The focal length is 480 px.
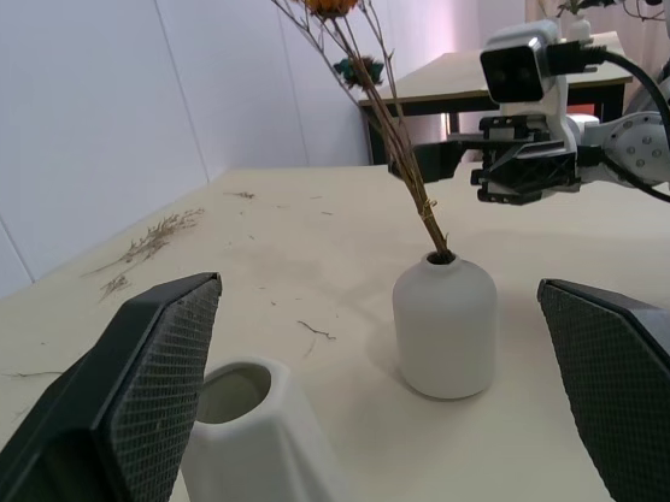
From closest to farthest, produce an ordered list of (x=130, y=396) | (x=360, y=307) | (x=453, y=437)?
(x=130, y=396) < (x=453, y=437) < (x=360, y=307)

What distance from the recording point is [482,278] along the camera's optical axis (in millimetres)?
302

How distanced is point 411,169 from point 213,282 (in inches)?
8.32

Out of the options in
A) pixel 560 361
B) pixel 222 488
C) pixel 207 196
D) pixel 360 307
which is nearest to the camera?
pixel 560 361

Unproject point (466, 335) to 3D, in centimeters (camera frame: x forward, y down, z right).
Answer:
(29.8, 5.4, 8.4)

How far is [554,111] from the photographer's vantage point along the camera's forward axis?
331 millimetres

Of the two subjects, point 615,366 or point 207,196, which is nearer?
point 615,366

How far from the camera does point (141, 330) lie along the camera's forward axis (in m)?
0.072

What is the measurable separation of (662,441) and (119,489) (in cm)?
7.4

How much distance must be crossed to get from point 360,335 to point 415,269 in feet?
0.419

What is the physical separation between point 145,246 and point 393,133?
544 millimetres

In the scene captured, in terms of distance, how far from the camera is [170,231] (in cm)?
76.4

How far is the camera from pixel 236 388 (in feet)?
0.562

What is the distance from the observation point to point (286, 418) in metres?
0.157

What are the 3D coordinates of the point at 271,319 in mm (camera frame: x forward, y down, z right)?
(481, 70, -64)

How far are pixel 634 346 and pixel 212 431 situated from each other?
4.76 inches

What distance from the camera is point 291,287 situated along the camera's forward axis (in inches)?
21.05

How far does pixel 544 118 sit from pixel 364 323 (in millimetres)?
229

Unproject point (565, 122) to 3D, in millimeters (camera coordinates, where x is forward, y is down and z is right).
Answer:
(338, -93, 166)

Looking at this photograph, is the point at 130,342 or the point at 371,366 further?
the point at 371,366

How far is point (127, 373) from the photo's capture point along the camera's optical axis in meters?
0.065

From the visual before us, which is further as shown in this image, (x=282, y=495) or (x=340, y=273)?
(x=340, y=273)

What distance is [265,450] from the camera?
15.5 cm
